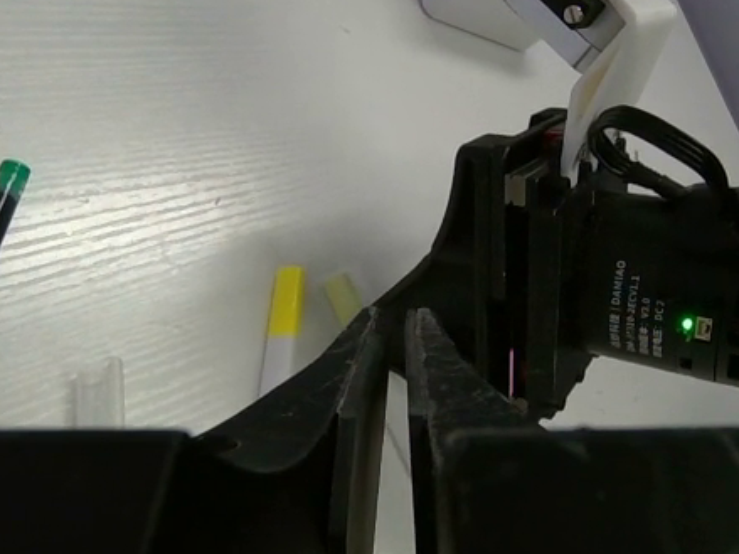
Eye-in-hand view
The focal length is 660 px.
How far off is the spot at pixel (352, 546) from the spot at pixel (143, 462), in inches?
2.7 in
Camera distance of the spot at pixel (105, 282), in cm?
24.5 cm
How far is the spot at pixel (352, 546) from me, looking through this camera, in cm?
9.6 cm
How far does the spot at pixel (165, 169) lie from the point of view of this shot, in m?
0.270 m
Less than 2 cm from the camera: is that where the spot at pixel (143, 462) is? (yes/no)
no
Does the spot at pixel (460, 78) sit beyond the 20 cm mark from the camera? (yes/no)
yes
